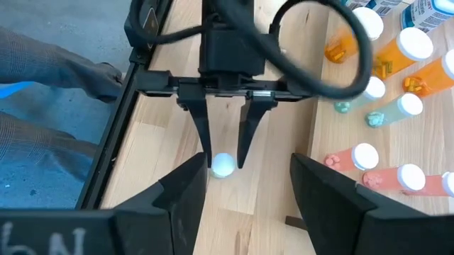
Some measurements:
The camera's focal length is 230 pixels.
Prompt: If the image centre were the origin and the x-axis pointed right, would the bottle at pixel (433, 78)'s x value be positive or negative?
Options: negative | positive
Response: positive

Prompt: To spot the white cap at pixel (415, 44) near the end of an edge-to-edge sweep of the photo, should the sweep begin at the left or right edge?
Options: left | right
Response: left

Prompt: Would shifting the gripper to the right, as the camera sees it, shrink its sideways misalignment with the white cap at pixel (415, 44)?
Options: no | yes
Response: yes

Prompt: Seen from the wrist camera, if the arm fetches the bottle at pixel (433, 78) and brings it back to the gripper's starting point, is the trip back a move to the left?
Options: no | yes
Response: yes

